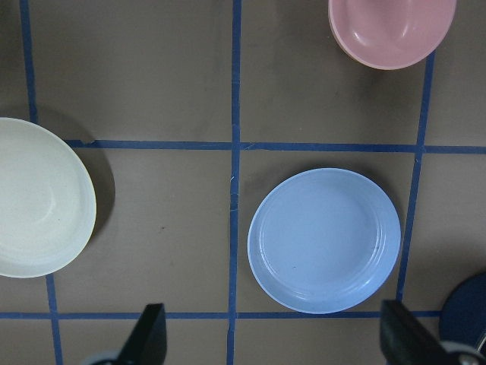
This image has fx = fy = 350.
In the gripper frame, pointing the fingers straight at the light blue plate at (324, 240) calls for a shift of 96 mm right and 56 mm down.
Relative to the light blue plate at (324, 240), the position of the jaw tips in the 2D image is lower.
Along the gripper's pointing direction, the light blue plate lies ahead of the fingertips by 315 mm.
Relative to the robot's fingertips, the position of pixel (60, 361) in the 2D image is lower.
